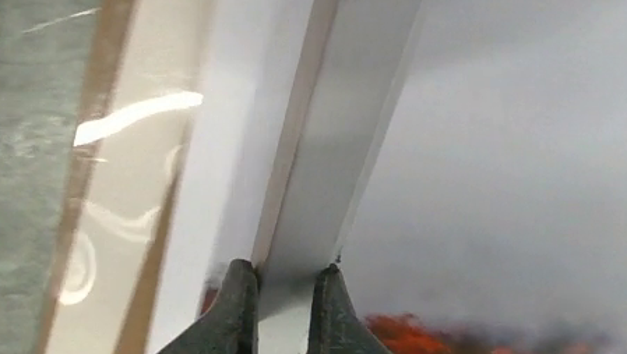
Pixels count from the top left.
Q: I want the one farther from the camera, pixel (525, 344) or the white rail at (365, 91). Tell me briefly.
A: Pixel (525, 344) is more distant.
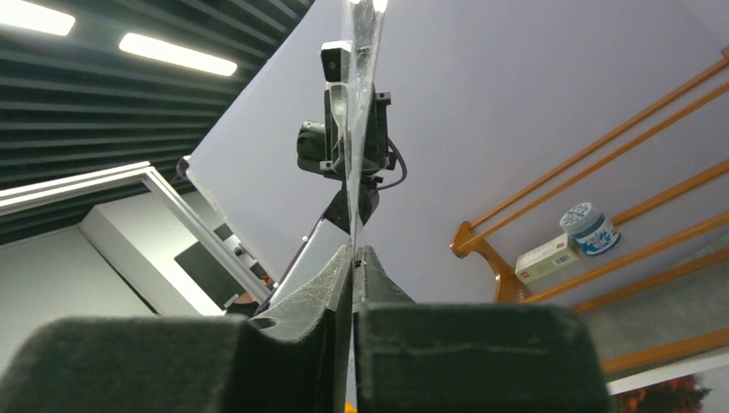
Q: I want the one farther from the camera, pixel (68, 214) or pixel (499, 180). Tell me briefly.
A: Pixel (68, 214) is more distant.
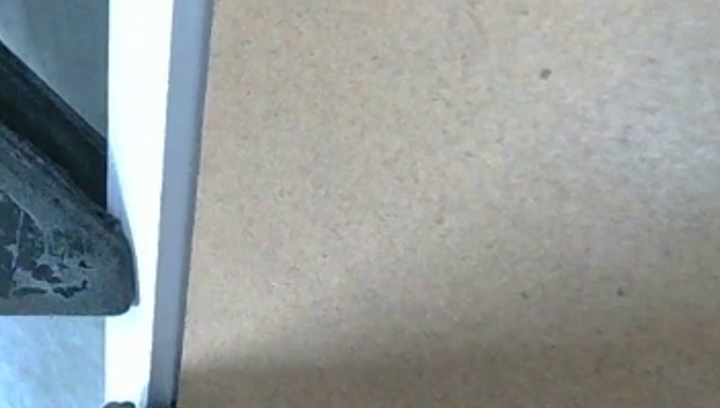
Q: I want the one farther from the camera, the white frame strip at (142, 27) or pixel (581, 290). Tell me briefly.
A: The white frame strip at (142, 27) is more distant.
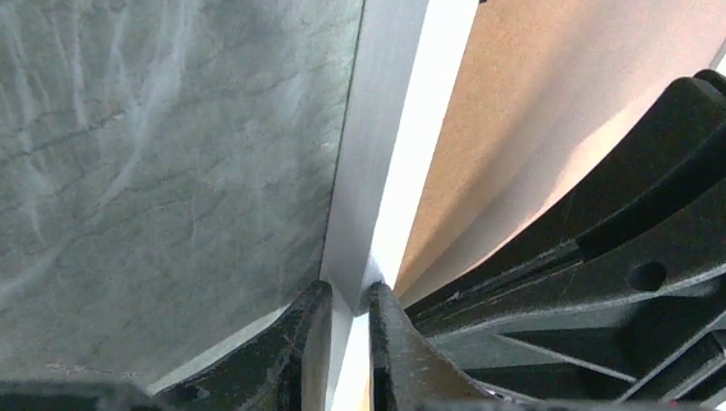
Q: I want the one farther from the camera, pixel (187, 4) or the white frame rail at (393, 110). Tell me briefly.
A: The white frame rail at (393, 110) is more distant.
